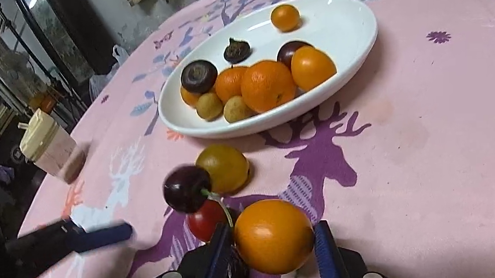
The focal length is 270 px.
Which side, right or left, should the arm veer to avoid clipping the lidded cup? Answer in JSON.
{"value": "right"}
Sweeping your eyes across from the right edge, would the lidded cup be seen before or after the midpoint? Answer in JSON.
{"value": "after"}
Suppose a depth sensor read the lidded cup as exactly as far away as the red tomato seen at column 206, row 223, and the reading for the red tomato seen at column 206, row 223 was accurate. Was the reading for the lidded cup too high or too low? Answer in JSON.
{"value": "too low"}
In a re-render with exponential distance fog, which would show stronger contrast, the lidded cup or the dark cherry seen at column 186, row 188? Answer in JSON.
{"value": "the dark cherry"}
